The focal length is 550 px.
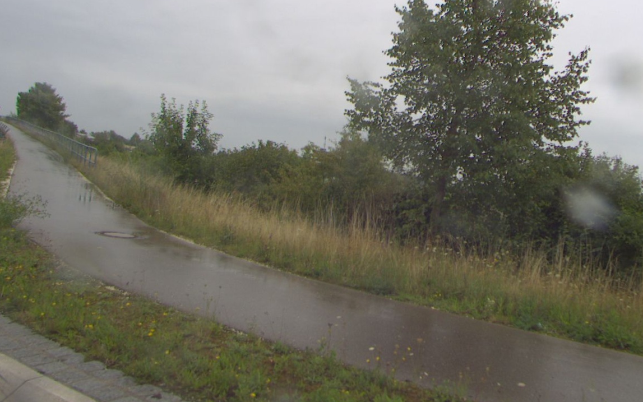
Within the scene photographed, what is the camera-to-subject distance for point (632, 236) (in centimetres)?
1074

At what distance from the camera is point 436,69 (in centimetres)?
891

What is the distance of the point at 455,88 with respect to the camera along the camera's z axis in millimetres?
9080

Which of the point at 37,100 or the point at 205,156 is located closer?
the point at 205,156

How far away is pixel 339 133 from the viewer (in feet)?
57.0

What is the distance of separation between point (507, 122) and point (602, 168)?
6.06 m

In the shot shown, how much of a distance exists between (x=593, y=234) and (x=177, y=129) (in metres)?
16.8

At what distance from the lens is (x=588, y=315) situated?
598 cm

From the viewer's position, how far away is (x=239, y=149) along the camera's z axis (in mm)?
20325

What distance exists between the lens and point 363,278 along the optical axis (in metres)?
7.32

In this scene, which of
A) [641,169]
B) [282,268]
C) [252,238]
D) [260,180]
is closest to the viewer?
[282,268]

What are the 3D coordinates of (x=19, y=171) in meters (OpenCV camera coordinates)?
(-11.23, -1.10, 22.28)

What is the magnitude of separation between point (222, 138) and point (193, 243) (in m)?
14.4

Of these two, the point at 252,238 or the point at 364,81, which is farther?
the point at 364,81

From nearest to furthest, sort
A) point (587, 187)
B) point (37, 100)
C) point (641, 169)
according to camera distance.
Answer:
point (641, 169) → point (587, 187) → point (37, 100)

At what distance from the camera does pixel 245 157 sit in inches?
807

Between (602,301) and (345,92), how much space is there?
6.69 metres

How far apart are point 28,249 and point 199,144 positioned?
16588 mm

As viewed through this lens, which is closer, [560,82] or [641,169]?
[560,82]

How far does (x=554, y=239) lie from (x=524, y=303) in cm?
771

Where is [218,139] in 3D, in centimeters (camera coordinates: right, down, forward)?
(-420, -247, 2363)

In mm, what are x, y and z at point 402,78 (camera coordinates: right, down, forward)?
(1683, -2435, 11291)

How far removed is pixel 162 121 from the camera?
932 inches
